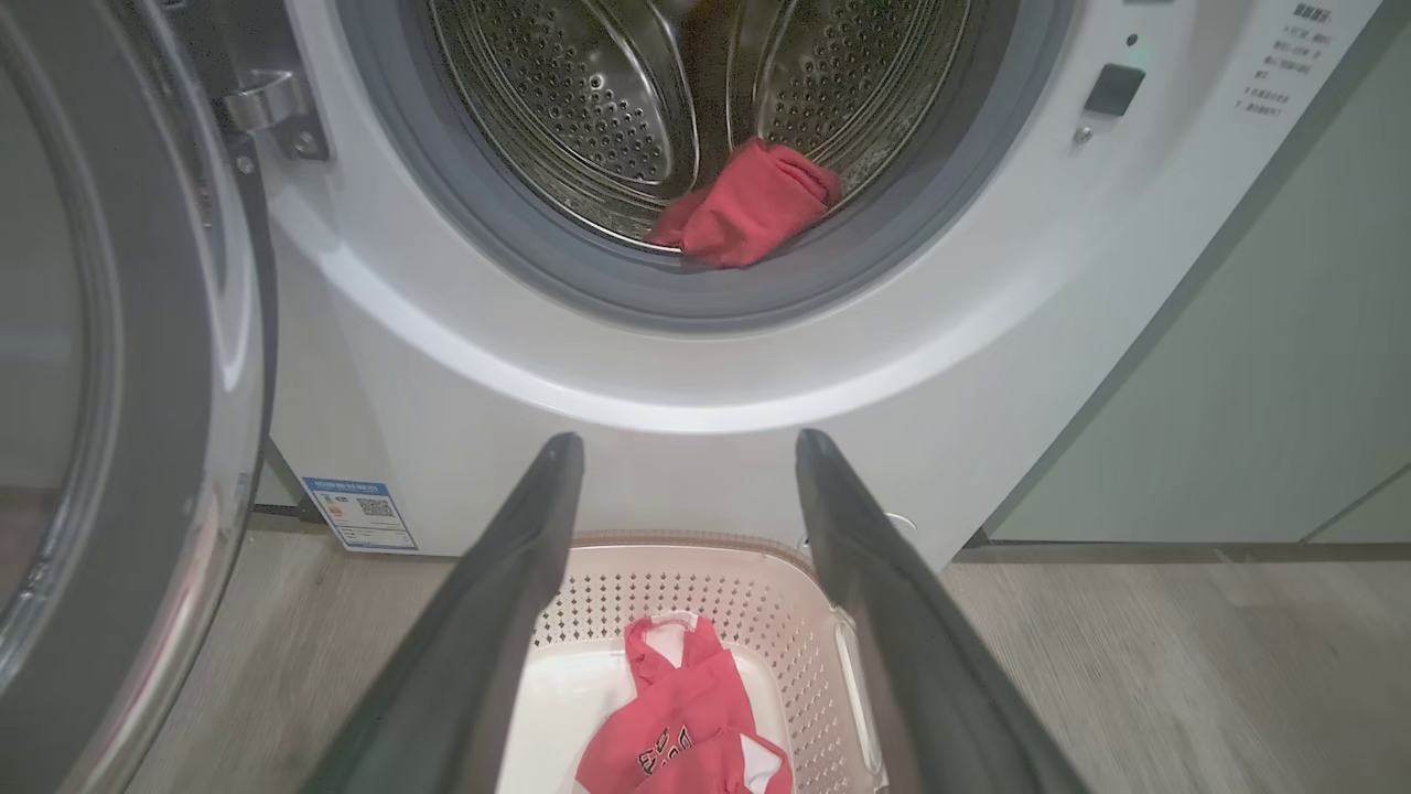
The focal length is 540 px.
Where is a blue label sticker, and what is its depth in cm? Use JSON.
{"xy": [355, 503], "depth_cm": 47.6}
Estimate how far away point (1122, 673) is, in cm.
56.7
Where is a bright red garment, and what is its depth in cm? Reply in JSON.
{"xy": [732, 218], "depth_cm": 36.8}
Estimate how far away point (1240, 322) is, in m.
0.367
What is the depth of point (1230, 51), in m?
0.235
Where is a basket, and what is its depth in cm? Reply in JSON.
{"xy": [746, 586], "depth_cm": 46.9}
